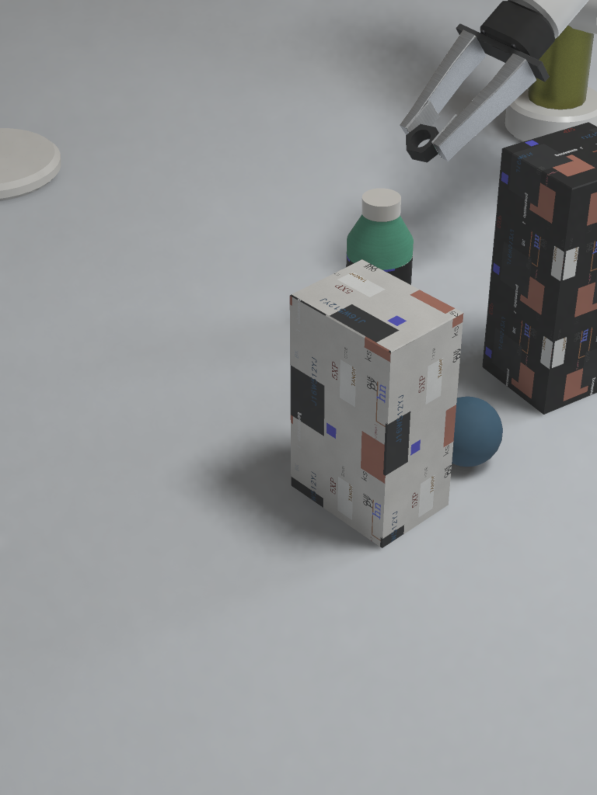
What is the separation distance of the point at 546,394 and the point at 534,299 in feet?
0.245

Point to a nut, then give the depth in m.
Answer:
(417,138), 1.134 m

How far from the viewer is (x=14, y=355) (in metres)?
1.118

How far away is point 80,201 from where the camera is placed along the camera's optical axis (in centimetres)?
132.7

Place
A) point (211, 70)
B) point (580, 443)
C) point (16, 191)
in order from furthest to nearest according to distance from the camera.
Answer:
point (211, 70)
point (16, 191)
point (580, 443)

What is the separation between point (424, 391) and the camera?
0.884 metres

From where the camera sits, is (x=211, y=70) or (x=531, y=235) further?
(x=211, y=70)

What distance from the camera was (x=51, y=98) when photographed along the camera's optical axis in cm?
151.8

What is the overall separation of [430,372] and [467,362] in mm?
235

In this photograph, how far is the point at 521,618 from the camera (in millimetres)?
881

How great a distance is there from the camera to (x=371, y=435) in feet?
2.918

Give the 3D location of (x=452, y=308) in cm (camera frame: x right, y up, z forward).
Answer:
(9.6, 5.6, 87.9)

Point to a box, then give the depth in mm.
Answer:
[546,270], 993 mm

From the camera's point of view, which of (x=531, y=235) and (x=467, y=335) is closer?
(x=531, y=235)

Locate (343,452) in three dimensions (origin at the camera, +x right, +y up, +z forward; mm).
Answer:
(29, -36, 920)

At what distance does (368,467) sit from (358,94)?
0.723m

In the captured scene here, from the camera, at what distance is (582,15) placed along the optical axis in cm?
133.5

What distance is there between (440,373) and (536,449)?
0.538ft

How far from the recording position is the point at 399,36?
165.7 centimetres
